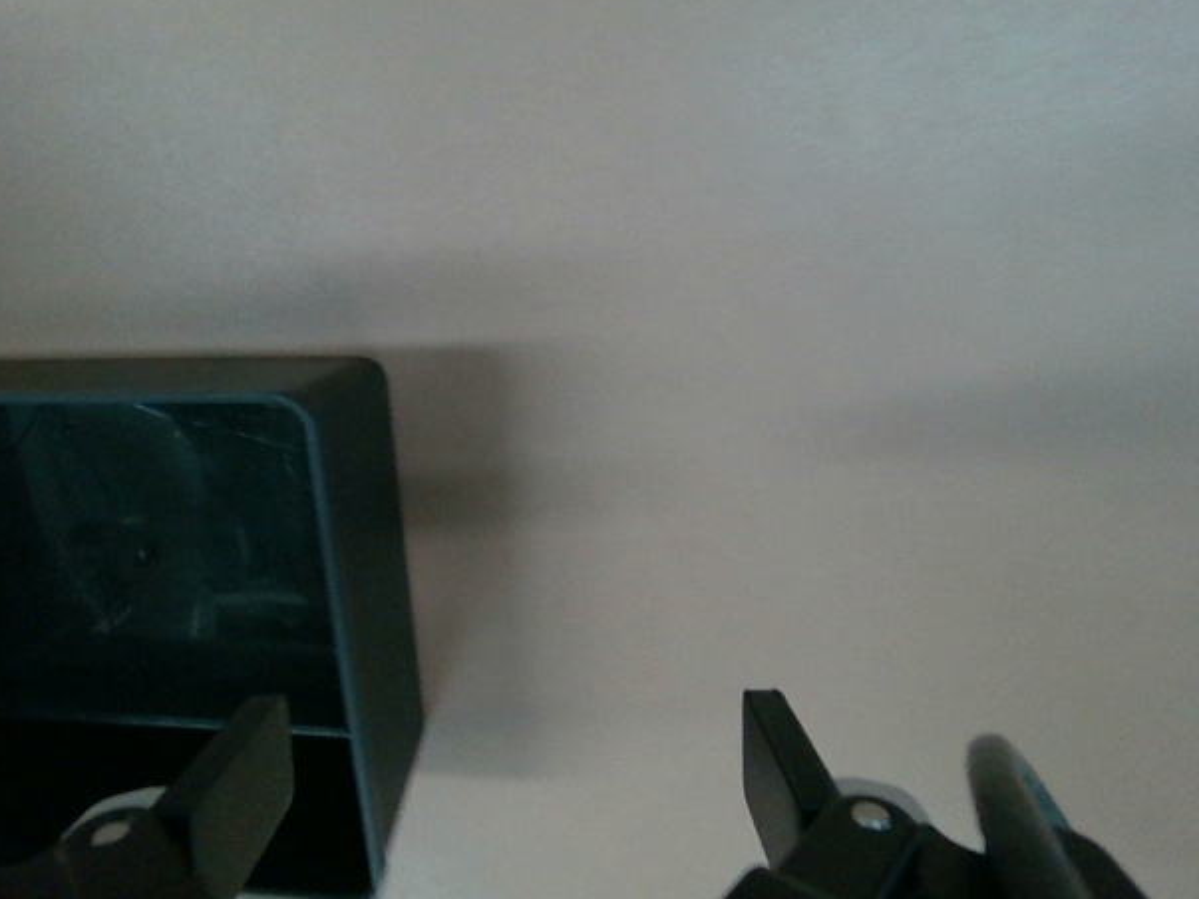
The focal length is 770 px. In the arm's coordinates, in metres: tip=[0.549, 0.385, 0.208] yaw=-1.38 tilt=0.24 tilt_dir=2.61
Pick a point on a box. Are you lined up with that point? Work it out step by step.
Box: at (168, 536)
Going straight down, the gripper lands at: (610, 421)
Gap right in the image ≈ -0.226 m
Gap up in the image ≈ -0.061 m
Image right, in the arm's axes = (cos(yaw), sin(yaw)) = (cos(-1.38), sin(-1.38)) = (0.190, -0.982)
Image up, in the arm's axes = (-sin(yaw), cos(yaw)) = (0.982, 0.190)
Move = gap right * image right + gap up * image up = -0.226 * (0.190, -0.982) + (-0.061) * (0.982, 0.190) = (-0.103, 0.210) m
New position = tip + move = (0.549, 0.385) + (-0.103, 0.210) = (0.446, 0.595) m
Distance to move = sqrt((-0.103)^2 + 0.210^2) = 0.234 m
Lined up (within 0.02 m)? 0.234 >= 0.02, so no
